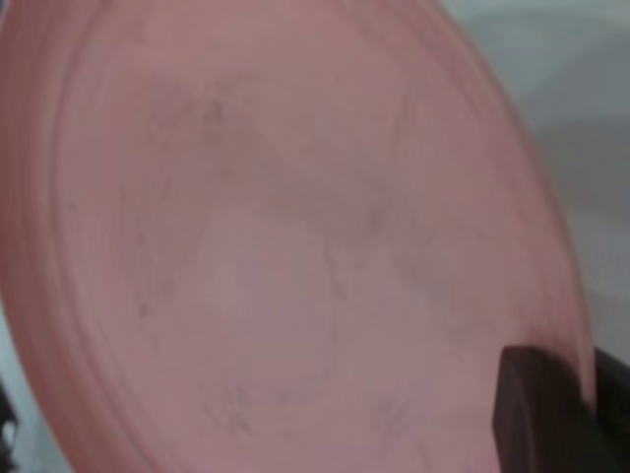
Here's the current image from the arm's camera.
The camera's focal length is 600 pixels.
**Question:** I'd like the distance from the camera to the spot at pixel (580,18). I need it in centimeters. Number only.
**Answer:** 18

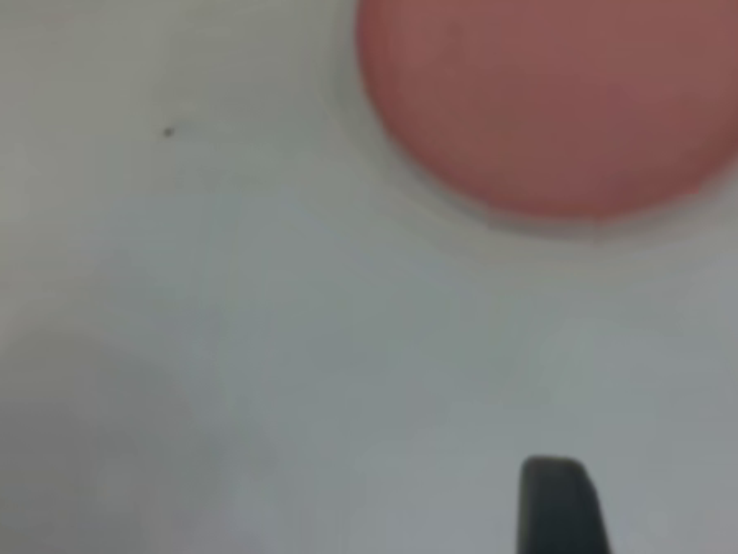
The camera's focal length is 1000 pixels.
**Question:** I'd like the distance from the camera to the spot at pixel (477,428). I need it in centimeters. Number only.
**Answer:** 44

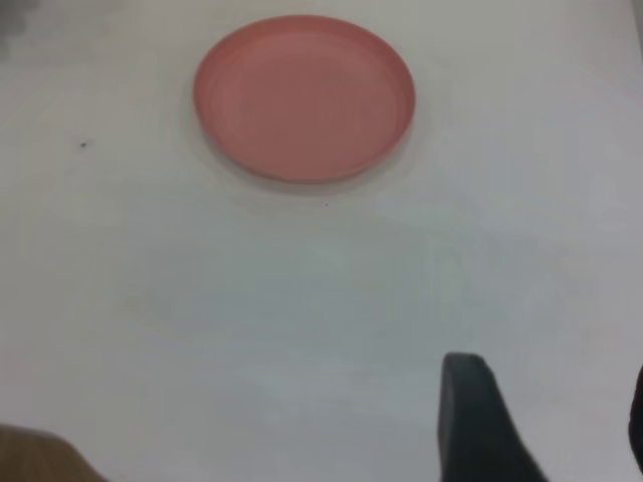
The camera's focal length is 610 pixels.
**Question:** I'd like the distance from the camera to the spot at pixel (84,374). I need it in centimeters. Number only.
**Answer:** 44

